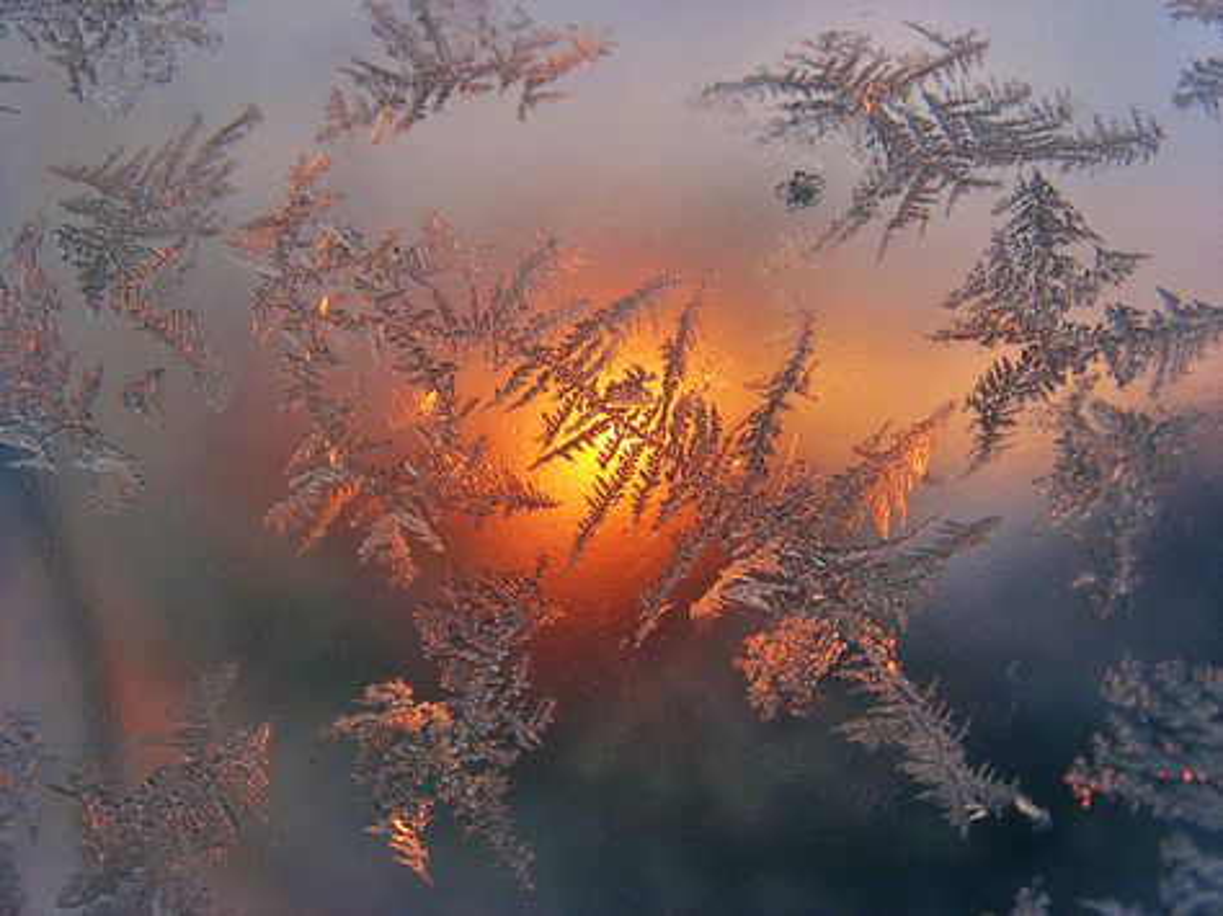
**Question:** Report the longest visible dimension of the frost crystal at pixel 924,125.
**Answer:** About 1.5 in.

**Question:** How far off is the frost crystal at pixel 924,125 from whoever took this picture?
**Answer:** About 6.1 in.

